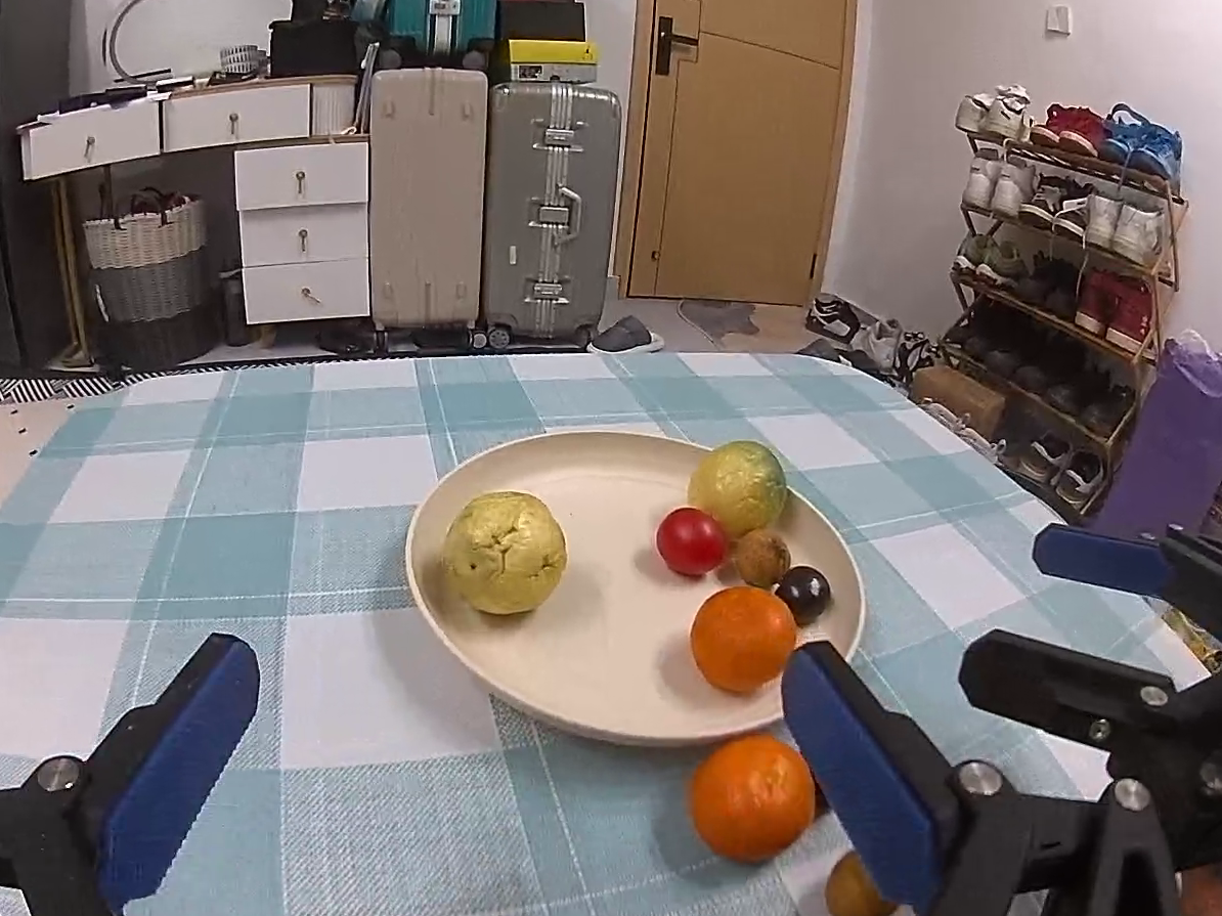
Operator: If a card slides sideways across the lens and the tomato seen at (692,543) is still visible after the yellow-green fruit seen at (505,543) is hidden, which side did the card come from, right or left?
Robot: left
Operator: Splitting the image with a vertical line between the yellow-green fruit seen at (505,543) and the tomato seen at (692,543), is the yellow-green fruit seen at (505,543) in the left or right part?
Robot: left
